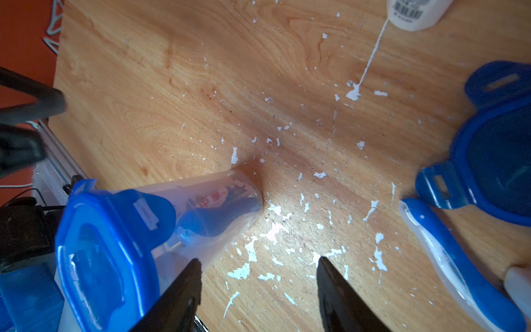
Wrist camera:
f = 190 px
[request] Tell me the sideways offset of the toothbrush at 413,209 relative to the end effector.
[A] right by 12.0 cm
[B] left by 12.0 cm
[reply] [A]
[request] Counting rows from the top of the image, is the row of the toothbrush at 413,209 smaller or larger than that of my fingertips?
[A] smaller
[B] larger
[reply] [A]
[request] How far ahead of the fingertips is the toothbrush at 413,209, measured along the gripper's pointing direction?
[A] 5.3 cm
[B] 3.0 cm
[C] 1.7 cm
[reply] [A]
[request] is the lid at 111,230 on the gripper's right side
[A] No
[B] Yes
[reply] [A]
